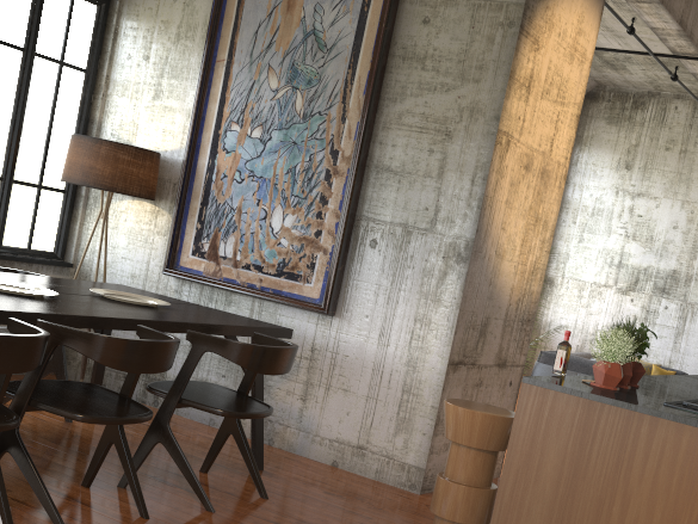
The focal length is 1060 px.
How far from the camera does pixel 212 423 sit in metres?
8.46

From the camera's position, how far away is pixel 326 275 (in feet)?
26.1

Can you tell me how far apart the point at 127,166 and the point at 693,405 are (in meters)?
5.14

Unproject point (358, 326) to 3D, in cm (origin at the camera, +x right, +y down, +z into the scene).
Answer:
(7, 48, 785)

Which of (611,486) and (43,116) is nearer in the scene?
(611,486)

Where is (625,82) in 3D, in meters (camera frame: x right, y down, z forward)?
(4.68, -3.01, 18.05)

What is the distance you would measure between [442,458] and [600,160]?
39.2ft

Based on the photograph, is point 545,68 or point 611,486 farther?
point 545,68

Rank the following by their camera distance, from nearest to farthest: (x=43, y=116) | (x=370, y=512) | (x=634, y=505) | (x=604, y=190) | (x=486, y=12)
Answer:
(x=634, y=505) < (x=370, y=512) < (x=486, y=12) < (x=43, y=116) < (x=604, y=190)

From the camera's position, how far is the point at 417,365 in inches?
298

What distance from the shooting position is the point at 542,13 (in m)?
7.69

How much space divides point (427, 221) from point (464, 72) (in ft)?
3.54

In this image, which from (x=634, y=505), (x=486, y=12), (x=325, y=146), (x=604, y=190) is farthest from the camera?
(x=604, y=190)

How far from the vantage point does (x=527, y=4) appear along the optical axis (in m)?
7.46

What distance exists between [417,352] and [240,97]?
8.35 feet

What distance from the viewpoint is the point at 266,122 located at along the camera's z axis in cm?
837

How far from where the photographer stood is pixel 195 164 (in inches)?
342

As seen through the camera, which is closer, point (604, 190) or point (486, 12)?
point (486, 12)

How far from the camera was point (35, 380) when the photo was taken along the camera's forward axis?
16.9ft

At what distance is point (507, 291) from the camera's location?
813cm

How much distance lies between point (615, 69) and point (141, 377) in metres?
11.1

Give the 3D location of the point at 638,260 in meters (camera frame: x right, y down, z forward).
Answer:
(4.97, -0.02, 18.05)

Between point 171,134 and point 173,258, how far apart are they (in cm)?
104
